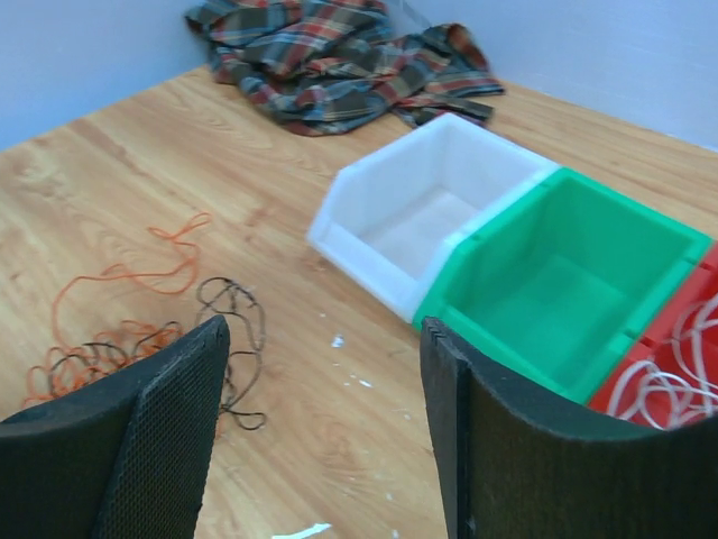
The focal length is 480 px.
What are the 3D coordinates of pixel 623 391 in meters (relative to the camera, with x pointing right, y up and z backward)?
(0.150, -0.069, -0.277)

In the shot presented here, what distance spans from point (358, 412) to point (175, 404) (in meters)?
0.249

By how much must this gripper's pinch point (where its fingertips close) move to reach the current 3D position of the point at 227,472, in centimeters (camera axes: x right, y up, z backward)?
(-7.4, -11.1, -15.7)

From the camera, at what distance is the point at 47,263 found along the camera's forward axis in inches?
16.89

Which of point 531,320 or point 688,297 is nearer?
point 688,297

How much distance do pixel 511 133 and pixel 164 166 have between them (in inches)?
16.00

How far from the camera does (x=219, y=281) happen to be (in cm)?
41.6

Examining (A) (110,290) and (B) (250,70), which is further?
(B) (250,70)

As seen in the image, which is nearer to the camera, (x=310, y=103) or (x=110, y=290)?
(x=110, y=290)

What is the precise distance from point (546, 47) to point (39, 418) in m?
0.687

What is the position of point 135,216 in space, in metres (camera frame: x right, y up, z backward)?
(-0.224, 0.053, -0.474)

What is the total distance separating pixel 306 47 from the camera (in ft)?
2.035

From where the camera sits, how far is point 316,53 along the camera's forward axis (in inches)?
24.64

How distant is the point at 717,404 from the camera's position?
1.069ft

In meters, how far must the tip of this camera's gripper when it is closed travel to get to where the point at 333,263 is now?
0.249

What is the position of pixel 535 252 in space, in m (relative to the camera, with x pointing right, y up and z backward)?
(0.156, 0.016, -0.430)

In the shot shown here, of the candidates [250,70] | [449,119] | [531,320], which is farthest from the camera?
[250,70]

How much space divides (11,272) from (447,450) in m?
0.453

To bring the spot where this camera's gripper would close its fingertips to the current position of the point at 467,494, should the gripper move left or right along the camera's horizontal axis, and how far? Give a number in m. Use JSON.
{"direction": "right", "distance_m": 0.032}

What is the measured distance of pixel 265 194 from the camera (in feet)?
1.634

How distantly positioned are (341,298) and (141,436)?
1.054ft

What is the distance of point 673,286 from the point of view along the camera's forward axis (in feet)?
1.032

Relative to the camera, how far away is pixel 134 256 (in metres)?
0.435

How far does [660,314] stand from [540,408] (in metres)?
0.267

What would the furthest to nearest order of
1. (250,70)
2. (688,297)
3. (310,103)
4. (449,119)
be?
1. (250,70)
2. (310,103)
3. (449,119)
4. (688,297)

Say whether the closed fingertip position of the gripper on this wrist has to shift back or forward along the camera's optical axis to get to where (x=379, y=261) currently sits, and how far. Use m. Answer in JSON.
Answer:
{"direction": "forward", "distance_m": 0.223}

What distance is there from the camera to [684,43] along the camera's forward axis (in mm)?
522
